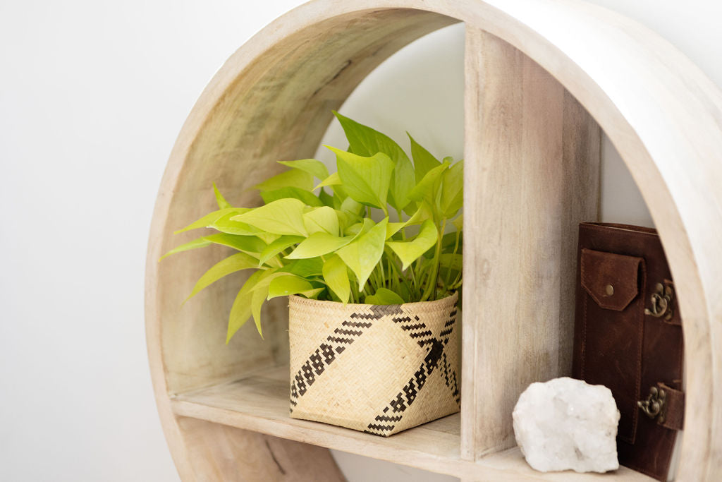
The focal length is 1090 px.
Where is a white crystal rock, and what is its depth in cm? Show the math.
Position in the image: (567, 426)
Endpoints: (514, 410), (615, 442)
Apparent span = √((615 - 514)² + (442 - 410)²) = 106 px
Physical span ≈ 8.1 cm
Distance from the camera = focal length · physical span / apparent span = 1090 · 8.1 / 106 = 83.3 cm
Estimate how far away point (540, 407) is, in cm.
83.6
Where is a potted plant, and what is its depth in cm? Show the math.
Position in the image: (355, 279)
Endpoints: (335, 114), (398, 430)
Apparent span = √((398 - 335)² + (430 - 114)²) = 322 px
Physical span ≈ 28.3 cm
Distance from the camera = focal length · physical span / apparent span = 1090 · 28.3 / 322 = 95.8 cm
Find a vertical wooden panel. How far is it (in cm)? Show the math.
Position in the image: (519, 232)
Endpoints: (505, 446), (528, 58)
Apparent span = √((528 - 505)² + (446 - 58)²) = 389 px
Physical span ≈ 31.3 cm
Distance from the camera = focal length · physical span / apparent span = 1090 · 31.3 / 389 = 87.7 cm
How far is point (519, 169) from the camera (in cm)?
88.2
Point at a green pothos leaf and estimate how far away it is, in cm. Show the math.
Position in the image: (387, 147)
Endpoints: (337, 112), (409, 201)
Apparent span = √((409 - 337)² + (201 - 112)²) = 114 px
Physical span ≈ 10.3 cm
Distance from the camera = focal length · physical span / apparent span = 1090 · 10.3 / 114 = 98.5 cm
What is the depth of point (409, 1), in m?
0.865
